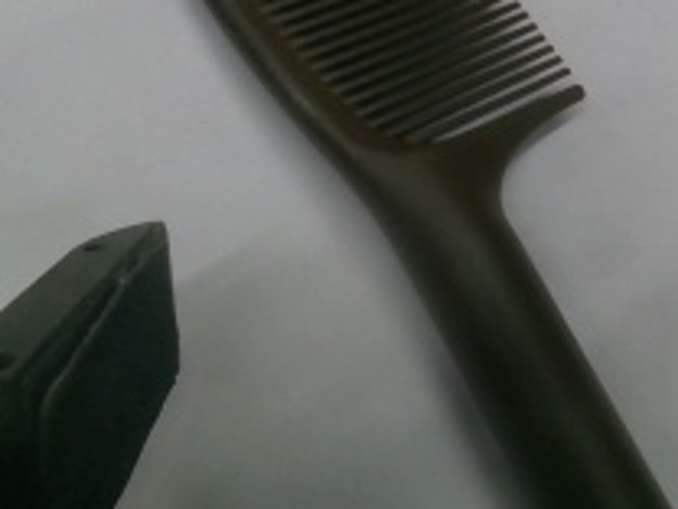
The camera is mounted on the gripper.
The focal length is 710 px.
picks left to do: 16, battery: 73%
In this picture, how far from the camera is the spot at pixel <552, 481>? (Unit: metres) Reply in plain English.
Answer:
0.097 m or so.
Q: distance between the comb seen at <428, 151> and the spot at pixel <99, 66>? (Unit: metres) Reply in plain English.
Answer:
Around 0.059 m.
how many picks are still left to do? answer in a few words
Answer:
16 picks left
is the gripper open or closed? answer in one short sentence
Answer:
can't tell, since only one dark finger-like piece is in view.
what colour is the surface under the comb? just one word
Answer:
grey
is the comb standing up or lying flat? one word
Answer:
flat
